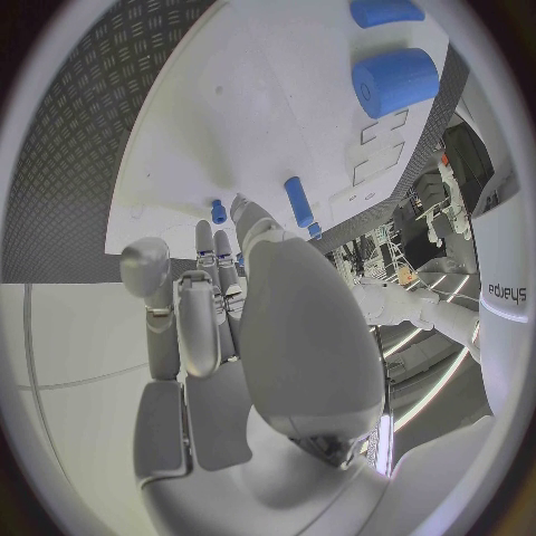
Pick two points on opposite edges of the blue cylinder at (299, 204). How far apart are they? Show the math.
Physical size: about 4.0 cm
Endpoints: (291, 179), (307, 225)
Size in pixels = sqrt((307 - 291)^2 + (225 - 179)^2) = 49 px
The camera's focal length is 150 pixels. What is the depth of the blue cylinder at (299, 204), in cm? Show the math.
Distance = focal length * physical size / size in pixels = 150 * 4.0 / 49 = 12.2 cm
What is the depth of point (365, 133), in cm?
9.7
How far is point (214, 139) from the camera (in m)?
0.084
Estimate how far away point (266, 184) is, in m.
0.142
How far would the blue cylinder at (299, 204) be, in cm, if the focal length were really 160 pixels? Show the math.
Distance = focal length * physical size / size in pixels = 160 * 4.0 / 49 = 13.1 cm
